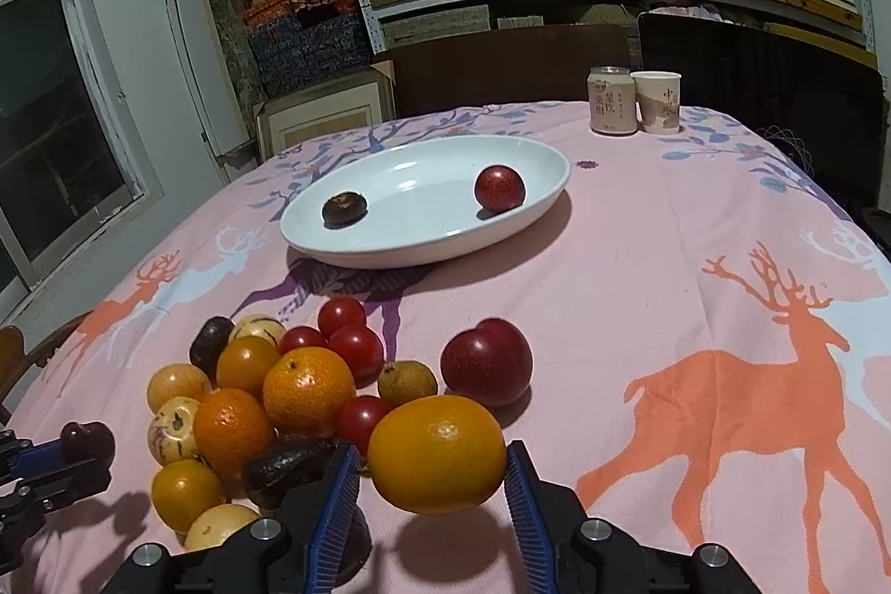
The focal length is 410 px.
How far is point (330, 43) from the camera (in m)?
1.287
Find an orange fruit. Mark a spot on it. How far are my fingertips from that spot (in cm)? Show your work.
Where the fingertips would meet: at (436, 461), depth ≈ 12.9 cm
Orange fruit: at (437, 454), depth ≈ 10.5 cm
Forward = object depth − fingertip depth = 10.5 − 12.9 = -2.4 cm
Right of the fingertips ≈ 0.0 cm
Down from the fingertips ≈ -0.9 cm
Total distance = √(forward² + right² + down²) = √((-2.4)² + 0.0² + (-0.9)²) = 2.6 cm
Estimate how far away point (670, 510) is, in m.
0.131
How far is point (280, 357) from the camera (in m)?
0.215
